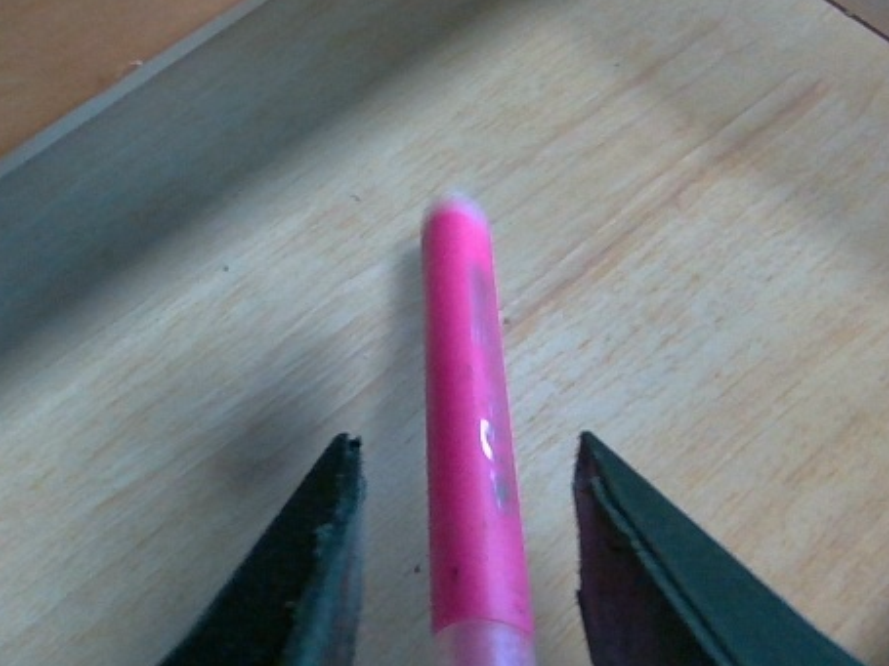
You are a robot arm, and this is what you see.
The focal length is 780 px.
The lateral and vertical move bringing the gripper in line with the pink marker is 0 inches right and 2 inches down.
